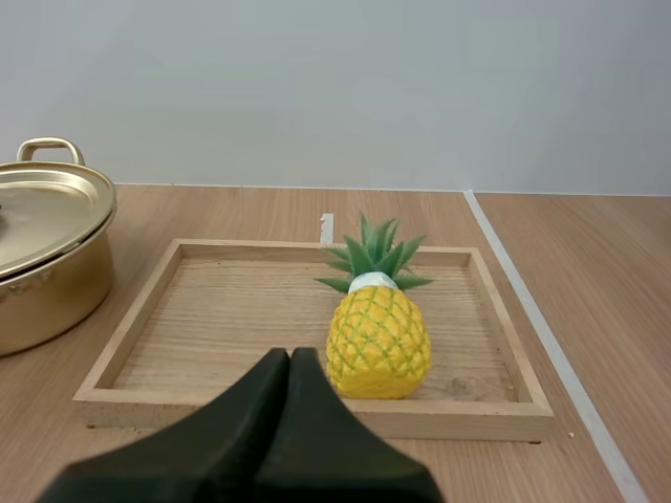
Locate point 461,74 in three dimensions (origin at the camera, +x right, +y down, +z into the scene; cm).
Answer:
(12.2, -17.9, 39.9)

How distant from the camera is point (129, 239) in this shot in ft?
1.275

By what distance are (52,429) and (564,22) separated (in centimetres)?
50.3

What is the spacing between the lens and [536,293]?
1.098 feet

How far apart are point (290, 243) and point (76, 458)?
0.664 feet

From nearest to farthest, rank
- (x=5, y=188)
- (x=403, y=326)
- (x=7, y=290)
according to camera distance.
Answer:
(x=403, y=326) < (x=7, y=290) < (x=5, y=188)

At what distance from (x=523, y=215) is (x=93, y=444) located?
42.8 centimetres

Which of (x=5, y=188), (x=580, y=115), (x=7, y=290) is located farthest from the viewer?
(x=580, y=115)

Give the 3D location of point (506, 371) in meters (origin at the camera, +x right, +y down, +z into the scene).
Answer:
(0.108, 0.074, 0.259)

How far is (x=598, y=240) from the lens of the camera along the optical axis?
40.2 cm

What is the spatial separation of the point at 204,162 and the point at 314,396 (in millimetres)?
430

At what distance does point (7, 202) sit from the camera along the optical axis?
0.287m

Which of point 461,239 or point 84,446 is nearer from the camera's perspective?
point 84,446

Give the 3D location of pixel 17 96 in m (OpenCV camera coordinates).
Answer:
(-0.336, -0.167, 0.422)

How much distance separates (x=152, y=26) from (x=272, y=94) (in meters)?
0.123

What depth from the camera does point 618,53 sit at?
0.383 meters

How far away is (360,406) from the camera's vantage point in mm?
220

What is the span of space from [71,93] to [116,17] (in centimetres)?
10.1

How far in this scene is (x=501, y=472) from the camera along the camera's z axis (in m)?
0.215

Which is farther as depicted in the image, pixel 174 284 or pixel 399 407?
pixel 174 284

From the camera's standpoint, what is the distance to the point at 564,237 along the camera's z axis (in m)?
0.406

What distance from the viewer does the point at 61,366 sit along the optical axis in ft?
0.874

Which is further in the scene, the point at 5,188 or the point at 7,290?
the point at 5,188
